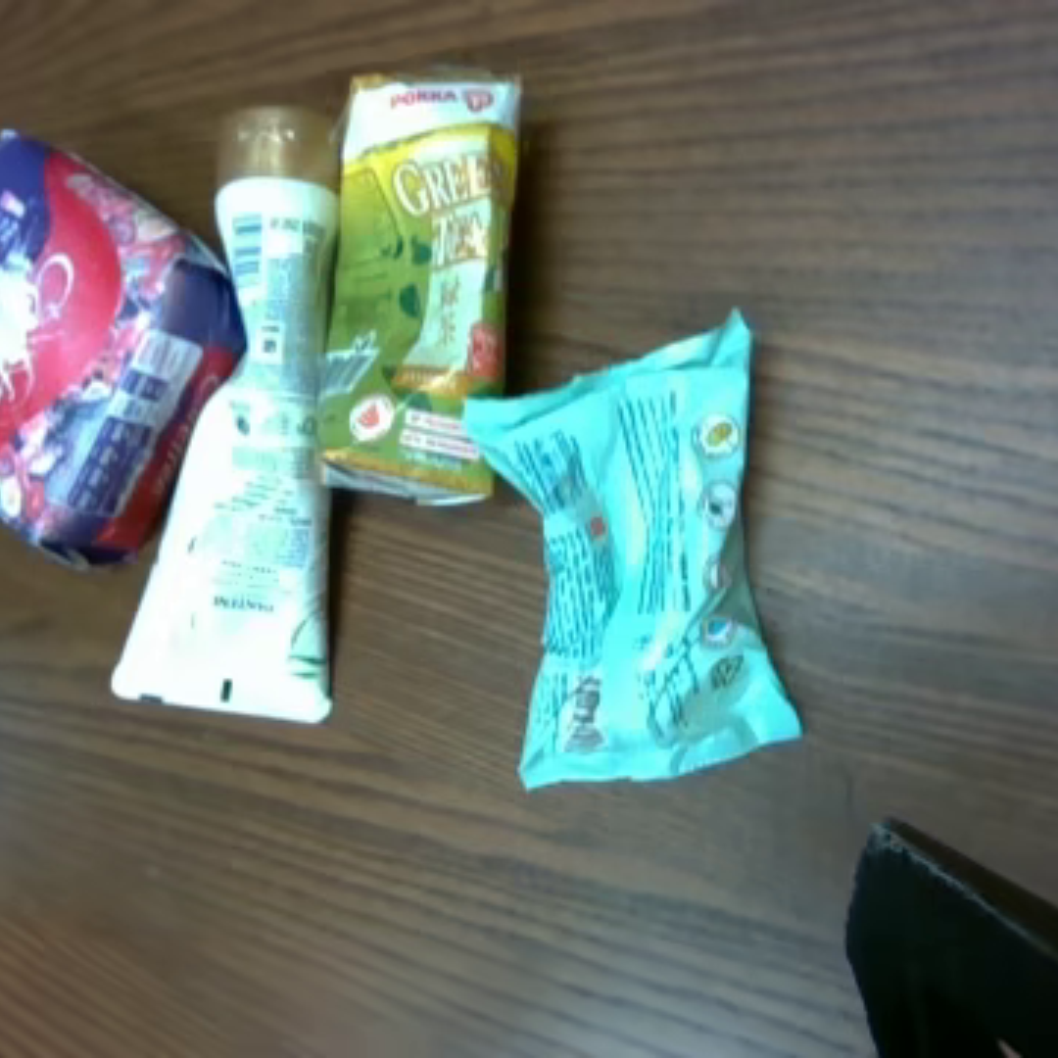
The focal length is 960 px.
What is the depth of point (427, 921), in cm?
32.6
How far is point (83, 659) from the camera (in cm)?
41.1
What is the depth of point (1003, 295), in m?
0.26
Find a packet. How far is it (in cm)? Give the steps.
Pixel: (618, 451)
Edges: (606, 372), (671, 778)
Size in pixels = √((671 − 606)² + (778 − 372)²) = 411 px
Physical size ≈ 11.9 cm
Depth = focal length × physical size / size in pixels = 960 × 11.9 / 411 = 27.8 cm
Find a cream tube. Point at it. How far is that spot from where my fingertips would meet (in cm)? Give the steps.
Where the fingertips would meet: at (409, 874), depth ≈ 9.5 cm
Cream tube: at (227, 645), depth ≈ 33.4 cm
Ahead = object depth − fingertip depth = 33.4 − 9.5 = 23.9 cm
Right of the fingertips ≈ -6.4 cm
Down from the fingertips ≈ 0.8 cm
Straight-line distance = √(ahead² + right² + down²) = √(23.9² + (-6.4)² + 0.8²) = 24.8 cm
